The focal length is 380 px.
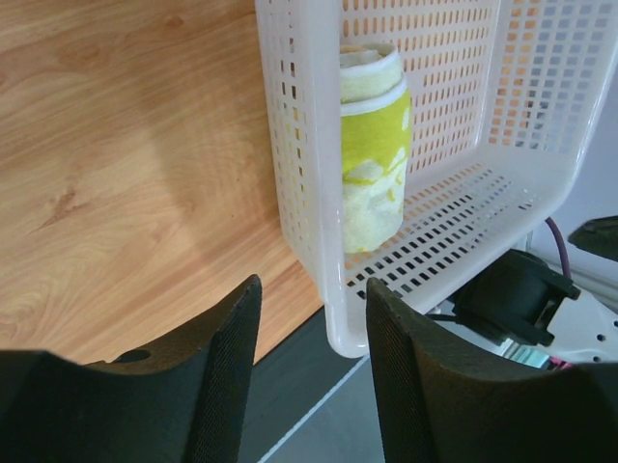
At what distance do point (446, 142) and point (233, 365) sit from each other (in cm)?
35.8

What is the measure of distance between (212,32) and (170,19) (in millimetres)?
24

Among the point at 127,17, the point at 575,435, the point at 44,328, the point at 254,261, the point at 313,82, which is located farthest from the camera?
the point at 254,261

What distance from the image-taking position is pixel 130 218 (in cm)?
21.7

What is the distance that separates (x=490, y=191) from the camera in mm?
386

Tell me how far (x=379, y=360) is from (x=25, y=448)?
0.093 m

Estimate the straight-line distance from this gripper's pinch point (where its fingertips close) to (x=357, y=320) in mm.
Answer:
97

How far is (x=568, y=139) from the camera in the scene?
1.210 feet

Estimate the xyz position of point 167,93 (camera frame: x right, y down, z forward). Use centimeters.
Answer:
(-8.1, -7.7, 20.5)

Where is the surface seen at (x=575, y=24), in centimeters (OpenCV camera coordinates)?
(23.1, -18.7, 33.2)

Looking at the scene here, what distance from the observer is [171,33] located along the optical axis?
195 millimetres

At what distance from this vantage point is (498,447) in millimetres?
48

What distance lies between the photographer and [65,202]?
7.56 inches

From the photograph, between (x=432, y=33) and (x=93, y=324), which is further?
(x=432, y=33)

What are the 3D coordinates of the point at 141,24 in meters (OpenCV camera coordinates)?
(-0.086, -0.104, 0.185)

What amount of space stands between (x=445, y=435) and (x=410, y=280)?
0.225 metres

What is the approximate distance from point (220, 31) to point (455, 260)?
0.232 metres

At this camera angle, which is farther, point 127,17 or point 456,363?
point 127,17

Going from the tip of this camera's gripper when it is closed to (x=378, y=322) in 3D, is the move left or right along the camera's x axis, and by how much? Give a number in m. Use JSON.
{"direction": "right", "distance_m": 0.021}

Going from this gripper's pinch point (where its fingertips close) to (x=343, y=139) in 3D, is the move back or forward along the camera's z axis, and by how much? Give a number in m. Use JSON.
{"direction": "forward", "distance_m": 0.074}

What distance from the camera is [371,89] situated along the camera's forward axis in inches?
8.36

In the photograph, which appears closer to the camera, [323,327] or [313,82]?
[313,82]

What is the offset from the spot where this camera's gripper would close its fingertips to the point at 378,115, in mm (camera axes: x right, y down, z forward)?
(38, -90, 71)

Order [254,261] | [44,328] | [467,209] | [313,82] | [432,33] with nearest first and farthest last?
[313,82] < [44,328] < [254,261] < [432,33] < [467,209]

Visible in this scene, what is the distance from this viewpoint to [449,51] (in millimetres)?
339

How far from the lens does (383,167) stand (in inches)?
9.69

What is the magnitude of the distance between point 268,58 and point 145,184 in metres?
0.101
